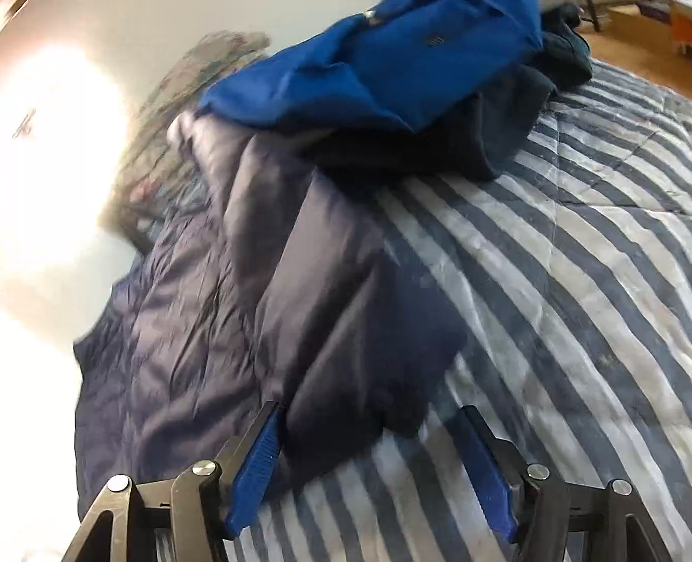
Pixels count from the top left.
What's the distance to the bright blue garment @ (394,56) from the camera position?
Approximately 153 mm.
What's the distance to the spot at (302,503) from the camera position?
Approximately 129 mm.
What's the distance to the spot at (309,539) from the camera position?
Approximately 115 mm.
What's the distance to the spot at (599,224) from the camera position?
Approximately 107 mm.
What's the distance to the spot at (559,357) from the camera position?
Approximately 94 mm.
What's the distance to the spot at (555,289) from the camera position?
Approximately 108 mm.
